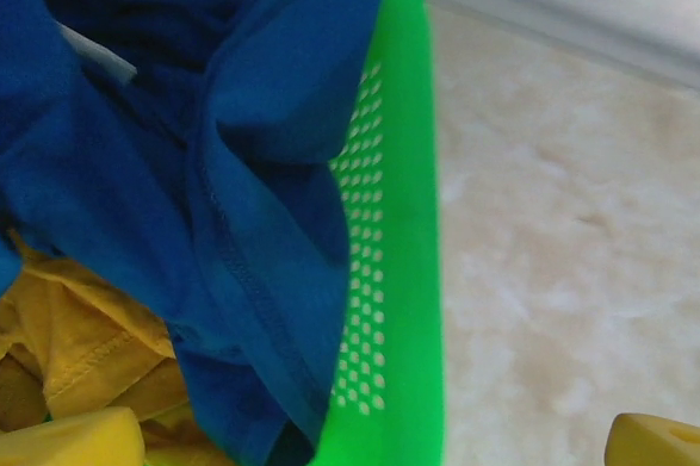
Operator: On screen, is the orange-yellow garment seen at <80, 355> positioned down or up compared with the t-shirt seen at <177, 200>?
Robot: down
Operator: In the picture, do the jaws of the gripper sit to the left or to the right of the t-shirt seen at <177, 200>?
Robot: right
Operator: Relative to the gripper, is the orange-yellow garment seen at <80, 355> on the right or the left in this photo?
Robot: left
